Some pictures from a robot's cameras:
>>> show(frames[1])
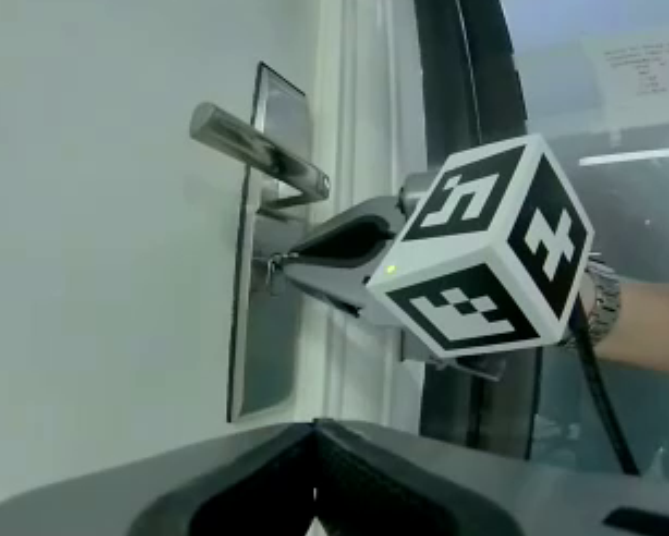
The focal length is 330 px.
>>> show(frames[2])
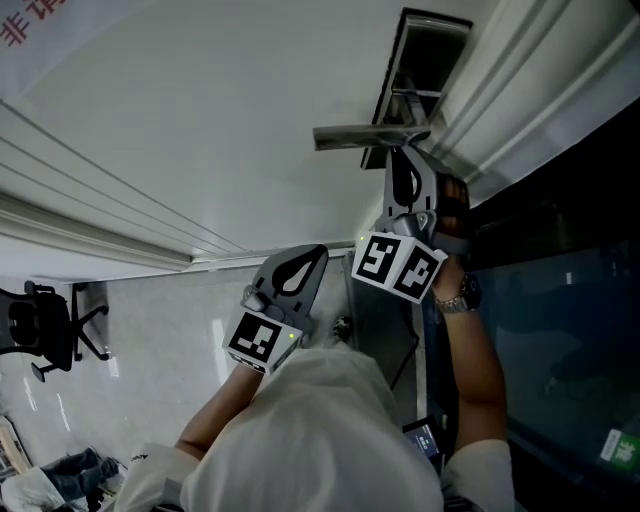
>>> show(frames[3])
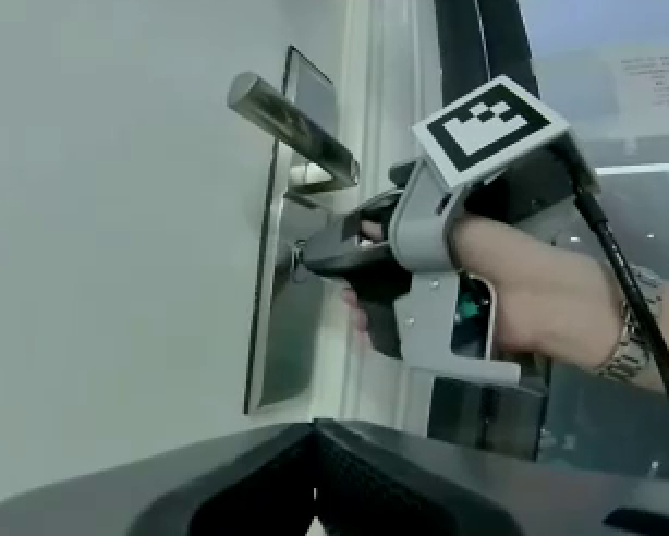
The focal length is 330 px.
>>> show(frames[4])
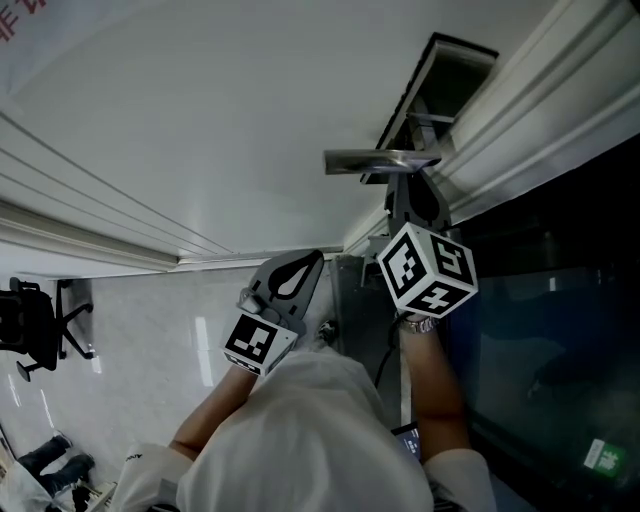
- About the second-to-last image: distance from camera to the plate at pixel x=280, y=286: 26.1 cm
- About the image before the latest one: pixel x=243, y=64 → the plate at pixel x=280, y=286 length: 18.5 cm
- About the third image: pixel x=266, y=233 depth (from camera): 25.7 cm
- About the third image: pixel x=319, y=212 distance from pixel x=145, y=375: 19.6 cm
